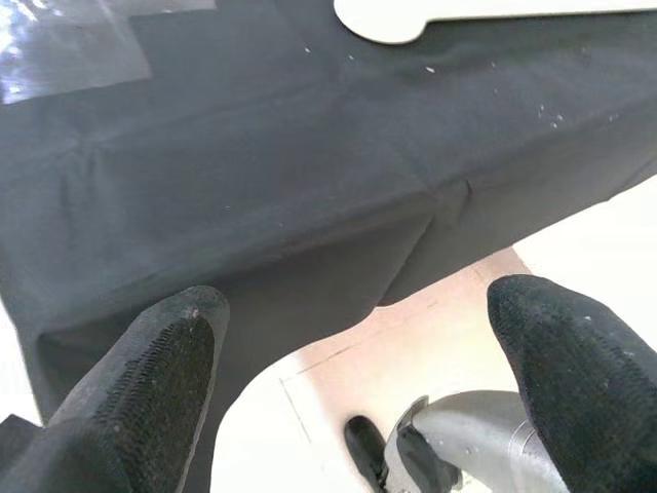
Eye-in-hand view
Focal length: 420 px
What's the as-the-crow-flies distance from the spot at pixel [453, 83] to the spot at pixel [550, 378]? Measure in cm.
21.3 cm
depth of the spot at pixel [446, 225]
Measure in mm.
234 mm
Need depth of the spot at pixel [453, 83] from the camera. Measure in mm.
247 mm
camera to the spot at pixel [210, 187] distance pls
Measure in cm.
17.8 cm
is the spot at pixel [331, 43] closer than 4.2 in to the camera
no
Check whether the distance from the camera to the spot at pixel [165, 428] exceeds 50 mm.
yes
